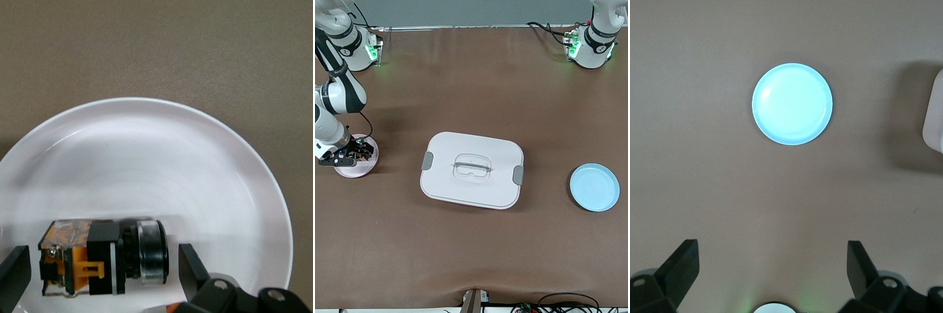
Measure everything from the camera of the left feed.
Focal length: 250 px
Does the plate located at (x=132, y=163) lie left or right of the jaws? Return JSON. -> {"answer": "right"}
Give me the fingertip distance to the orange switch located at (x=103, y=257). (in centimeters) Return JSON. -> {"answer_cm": 4}
